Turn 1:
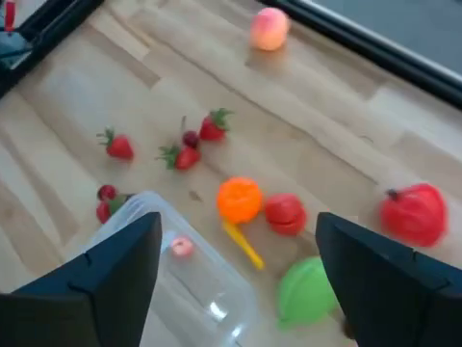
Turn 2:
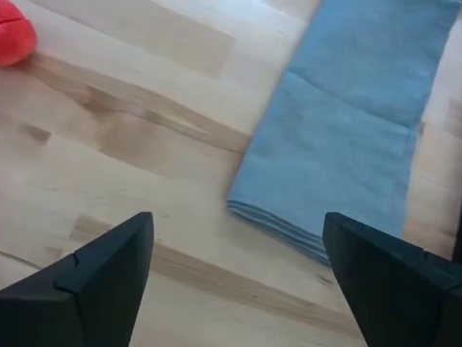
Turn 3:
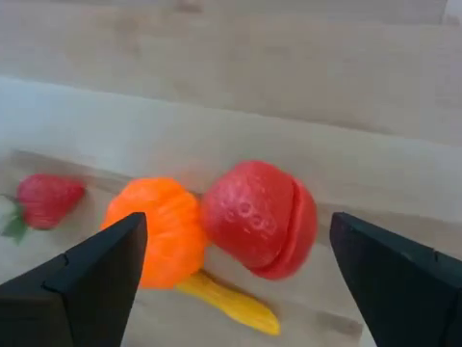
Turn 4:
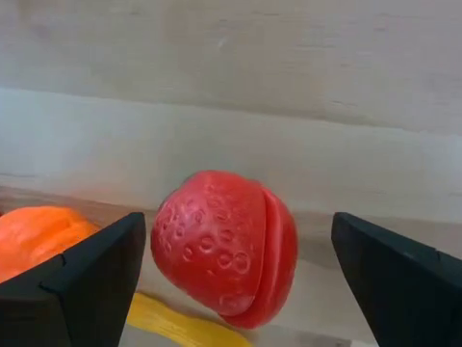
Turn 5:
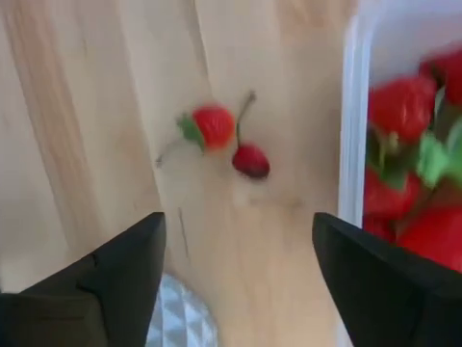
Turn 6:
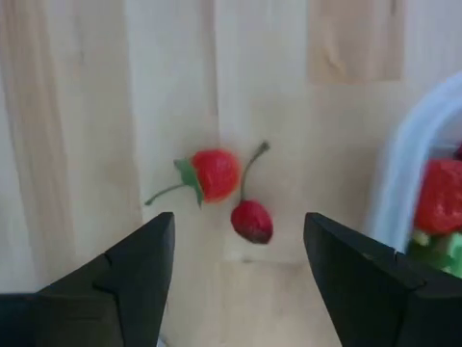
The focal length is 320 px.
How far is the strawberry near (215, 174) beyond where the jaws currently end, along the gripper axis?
43 mm

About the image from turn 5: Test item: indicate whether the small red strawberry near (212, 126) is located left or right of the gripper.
left

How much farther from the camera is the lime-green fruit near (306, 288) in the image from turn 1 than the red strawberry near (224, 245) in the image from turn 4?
204 mm

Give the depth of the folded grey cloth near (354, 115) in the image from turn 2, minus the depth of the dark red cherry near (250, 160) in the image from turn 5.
79 mm

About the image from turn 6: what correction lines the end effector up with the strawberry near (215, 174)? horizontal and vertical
left: 12 mm; up: 3 mm

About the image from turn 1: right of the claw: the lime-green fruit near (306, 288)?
yep

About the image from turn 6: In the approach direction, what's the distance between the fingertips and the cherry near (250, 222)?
38 mm

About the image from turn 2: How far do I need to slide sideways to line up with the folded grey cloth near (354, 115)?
right: 99 mm

